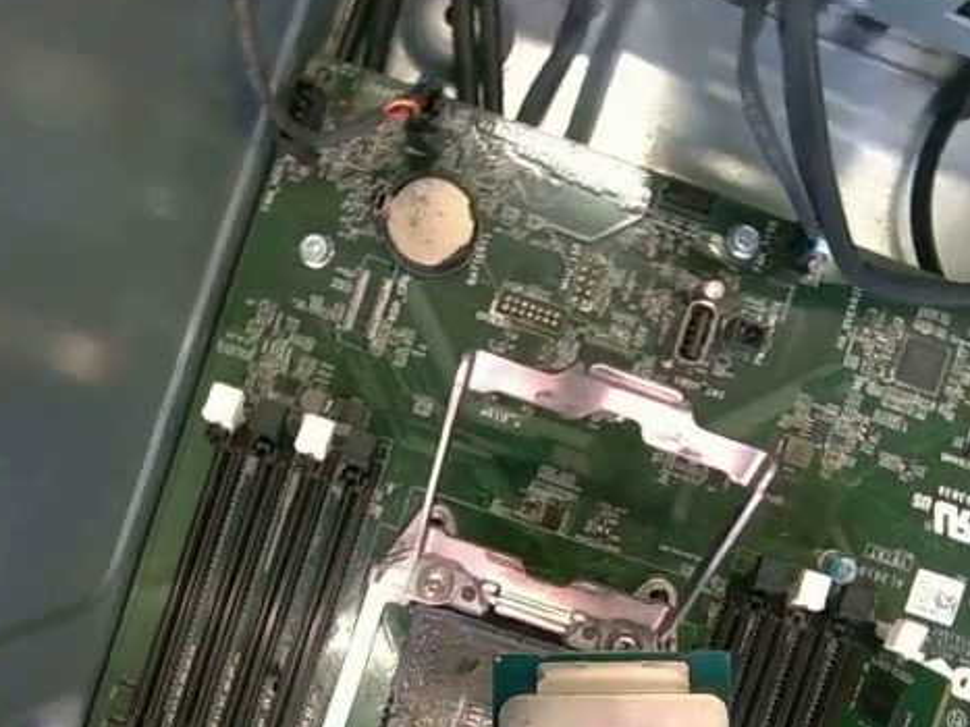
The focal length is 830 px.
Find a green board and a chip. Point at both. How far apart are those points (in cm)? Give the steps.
Green board: pixel (863, 391), depth ≈ 20.1 cm
Chip: pixel (923, 360), depth ≈ 20.1 cm
Offset in the image plane ≈ 1.7 cm
Depth offset = 20.1 − 20.1 = 0.0 cm
Straight-line distance = √(offset in the image plane² + depth offset²) = √(1.7² + 0.0²) = 1.7 cm
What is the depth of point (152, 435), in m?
0.184
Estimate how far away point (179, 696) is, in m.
0.191
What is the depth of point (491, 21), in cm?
20.1
